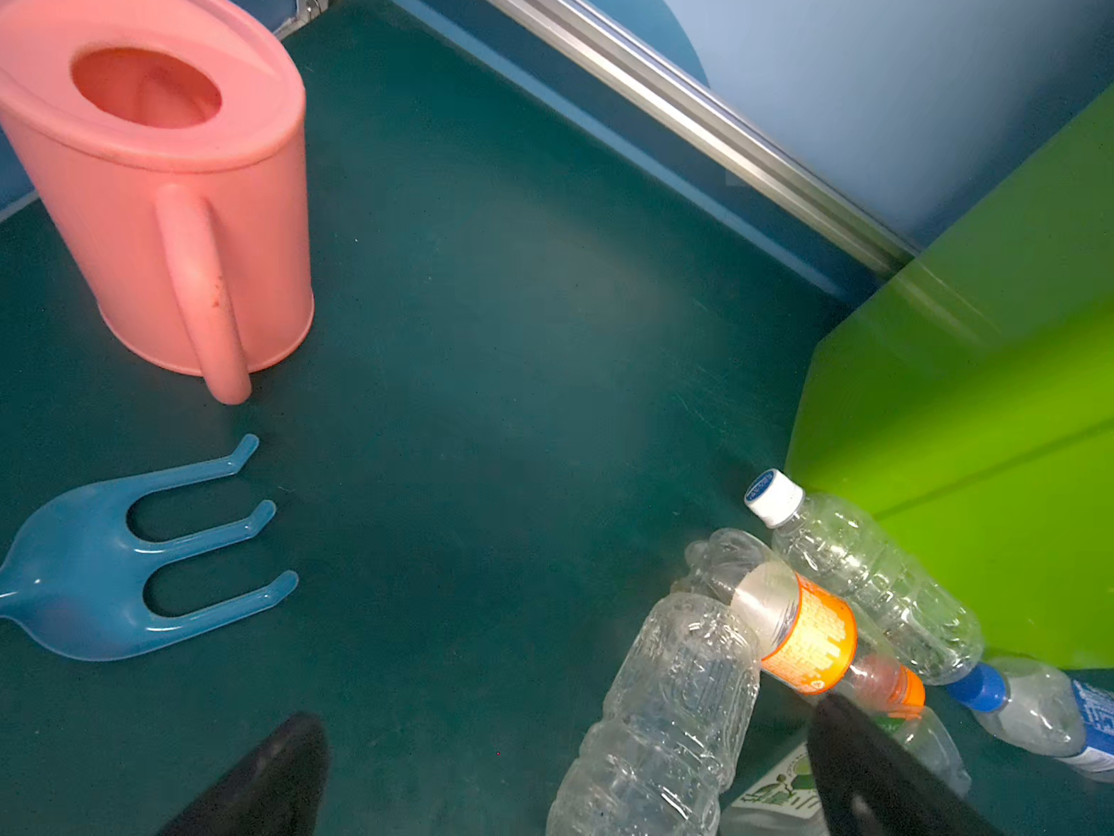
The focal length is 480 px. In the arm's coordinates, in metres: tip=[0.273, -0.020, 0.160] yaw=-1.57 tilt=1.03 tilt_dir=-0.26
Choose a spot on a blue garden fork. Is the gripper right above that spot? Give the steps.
Blue garden fork: at (67, 584)
Where the gripper would land: (418, 736)
Gap right in the image ≈ -0.140 m
Gap up in the image ≈ 0.048 m
Image right, in the arm's axes = (cos(yaw), sin(yaw)) = (cos(-1.57), sin(-1.57)) = (0.001, -1.000)
Image up, in the arm's axes = (-sin(yaw), cos(yaw)) = (1.000, 0.001)
Move = gap right × image right + gap up × image up = -0.140 × (0.001, -1.000) + 0.048 × (1.000, 0.001) = (0.048, 0.140) m
Goal = tip + move = (0.273, -0.020) + (0.048, 0.140) = (0.321, 0.120) m
Length of the move = √(0.048² + 0.140²) = 0.148 m
Lined up (within 0.02 m)? 0.148 ≥ 0.02, so no
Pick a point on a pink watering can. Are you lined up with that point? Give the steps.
Pink watering can: at (144, 92)
Where the gripper would land: (418, 736)
Gap right in the image ≈ -0.141 m
Gap up in the image ≈ 0.191 m
Image right, in the arm's axes = (cos(yaw), sin(yaw)) = (cos(-1.57), sin(-1.57)) = (0.001, -1.000)
Image up, in the arm's axes = (-sin(yaw), cos(yaw)) = (1.000, 0.001)
Move = gap right × image right + gap up × image up = -0.141 × (0.001, -1.000) + 0.191 × (1.000, 0.001) = (0.191, 0.141) m
Goal = tip + move = (0.273, -0.020) + (0.191, 0.141) = (0.464, 0.121) m
Length of the move = √(0.191² + 0.141²) = 0.237 m
Lined up (within 0.02 m)? 0.237 ≥ 0.02, so no
